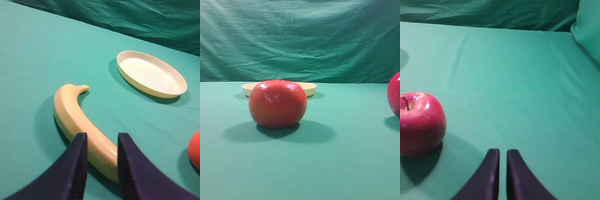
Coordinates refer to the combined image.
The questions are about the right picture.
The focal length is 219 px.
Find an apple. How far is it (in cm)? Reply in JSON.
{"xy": [412, 123], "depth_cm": 24.1}
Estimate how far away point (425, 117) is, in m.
0.249
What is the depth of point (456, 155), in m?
0.287
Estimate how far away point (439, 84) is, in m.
0.413
